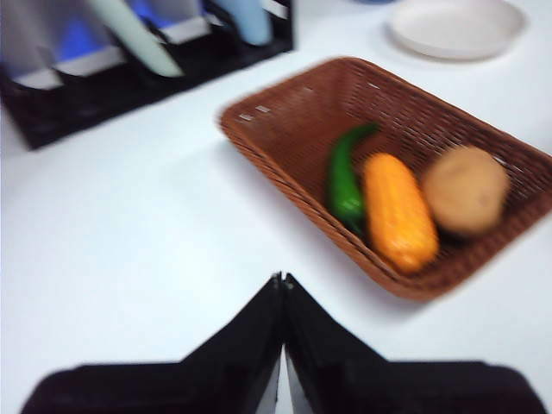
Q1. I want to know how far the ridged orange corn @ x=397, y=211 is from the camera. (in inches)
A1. Looks like 12.0 inches.

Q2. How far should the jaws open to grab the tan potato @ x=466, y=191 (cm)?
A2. Probably around 6.2 centimeters.

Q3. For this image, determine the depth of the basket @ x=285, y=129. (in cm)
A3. That's 45.2 centimeters.

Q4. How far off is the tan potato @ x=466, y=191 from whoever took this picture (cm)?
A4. I'd say 29.2 centimeters.

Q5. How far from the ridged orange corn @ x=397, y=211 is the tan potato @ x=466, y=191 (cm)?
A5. roughly 5.1 centimeters

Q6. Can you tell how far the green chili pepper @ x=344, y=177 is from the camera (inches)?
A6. Estimated at 14.2 inches.

